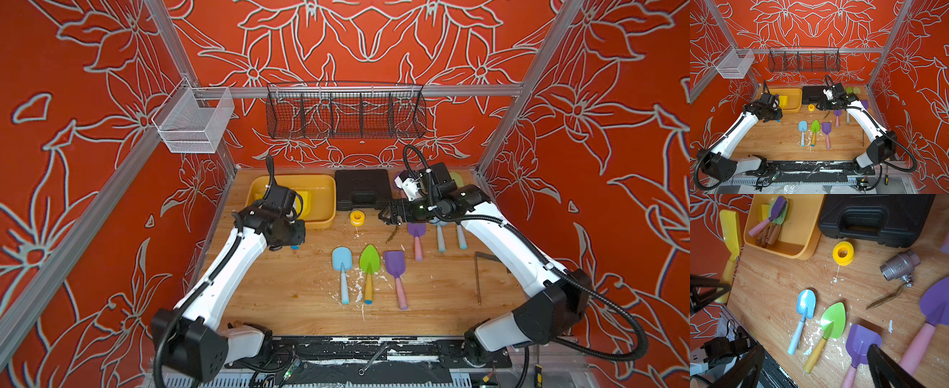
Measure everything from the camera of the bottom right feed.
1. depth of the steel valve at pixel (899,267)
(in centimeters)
It's roughly 22.9 centimetres from the lens.
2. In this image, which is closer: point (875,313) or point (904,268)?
Point (904,268) sits closer.
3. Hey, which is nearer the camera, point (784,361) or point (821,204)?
Should be point (821,204).
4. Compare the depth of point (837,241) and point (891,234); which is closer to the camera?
It's point (891,234).
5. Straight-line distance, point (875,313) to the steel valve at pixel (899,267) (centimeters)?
It's about 11.5 centimetres.
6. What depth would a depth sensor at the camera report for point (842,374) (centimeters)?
30.5 centimetres from the camera.
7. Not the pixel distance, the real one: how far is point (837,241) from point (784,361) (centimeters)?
The distance is about 43.1 centimetres.
